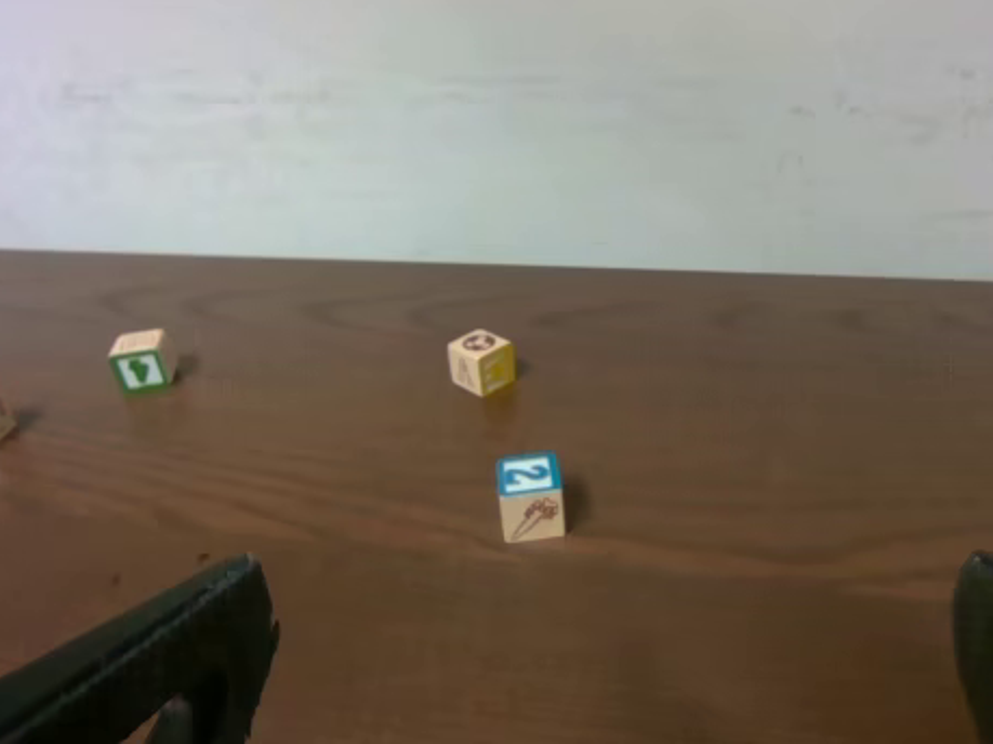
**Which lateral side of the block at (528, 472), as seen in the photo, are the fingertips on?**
Right

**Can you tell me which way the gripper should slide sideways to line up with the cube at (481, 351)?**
Left

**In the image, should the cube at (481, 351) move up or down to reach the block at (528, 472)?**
Down

